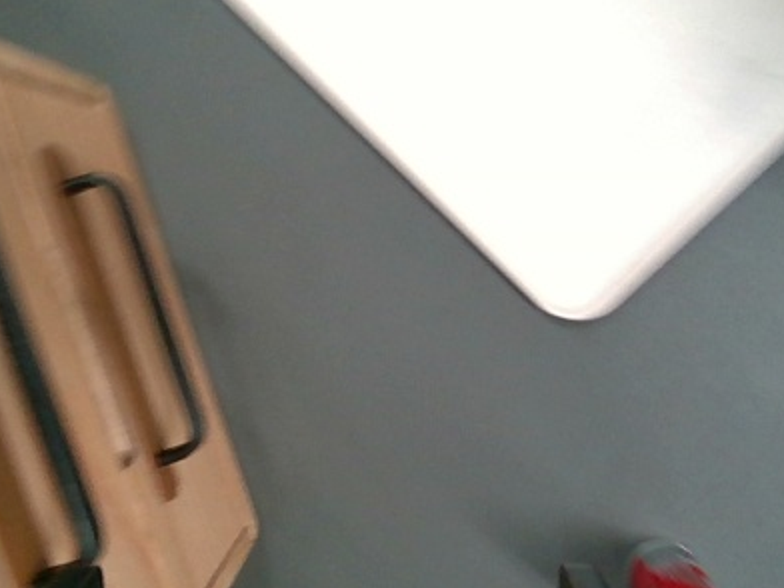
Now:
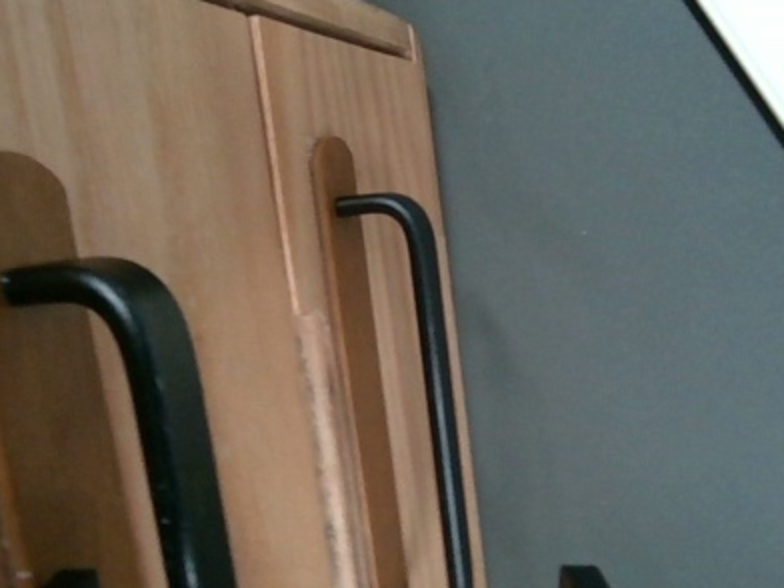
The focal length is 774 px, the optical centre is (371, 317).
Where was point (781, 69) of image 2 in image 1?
[336, 81]
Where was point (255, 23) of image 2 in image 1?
out of view
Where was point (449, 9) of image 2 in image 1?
[124, 74]
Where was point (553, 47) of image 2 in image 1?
[198, 89]
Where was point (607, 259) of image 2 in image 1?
[265, 220]
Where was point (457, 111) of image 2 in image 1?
[144, 141]
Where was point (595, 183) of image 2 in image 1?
[245, 172]
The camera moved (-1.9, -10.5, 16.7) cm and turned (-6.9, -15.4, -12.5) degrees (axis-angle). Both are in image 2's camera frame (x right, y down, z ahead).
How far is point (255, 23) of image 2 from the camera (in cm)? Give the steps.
Same point in image 1: out of view, so can't triangulate
Estimated depth ≈ 22.8 cm
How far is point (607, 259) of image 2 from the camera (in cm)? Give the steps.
Same point in image 1: (265, 220)
Lens distortion: small
Corrected for the turn = (265, 220) rotated by (6.9, 15.4, 12.5) degrees = (508, 125)
Shift in y = 125 − 259 = -134 px
Pixels from centre = 125 − 317 = -192 px
Depth = (focal length × move down − pixels from centre × move ahead) / shift = (774 × (-10.5) − (-192) × 16.7) / (-134) = (-8127 − (-3206.4)) / (-134) = -4920.6 / (-134) = 36.7 cm
